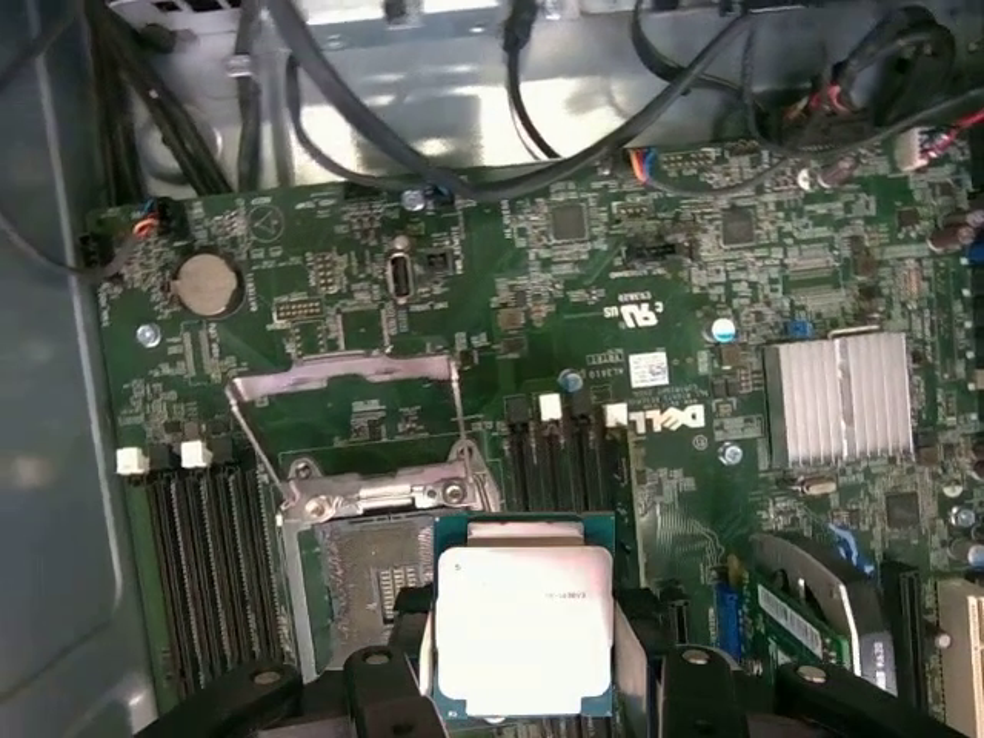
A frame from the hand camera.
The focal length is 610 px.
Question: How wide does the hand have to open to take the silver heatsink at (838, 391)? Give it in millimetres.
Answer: 46

